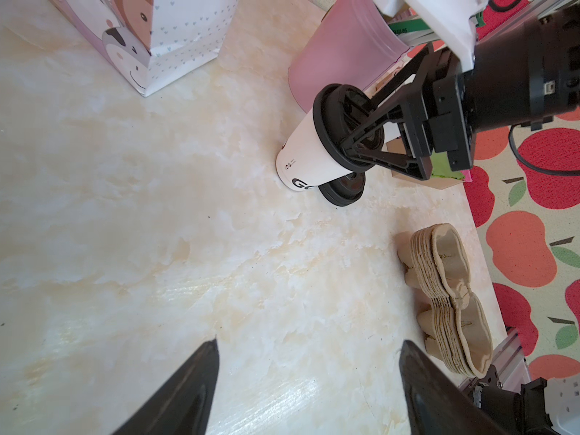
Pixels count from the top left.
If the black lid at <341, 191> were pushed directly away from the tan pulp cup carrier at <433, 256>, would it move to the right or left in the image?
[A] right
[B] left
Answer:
[B] left
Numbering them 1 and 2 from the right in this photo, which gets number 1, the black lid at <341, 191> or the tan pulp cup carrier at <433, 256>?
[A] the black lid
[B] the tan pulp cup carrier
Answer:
[B] the tan pulp cup carrier
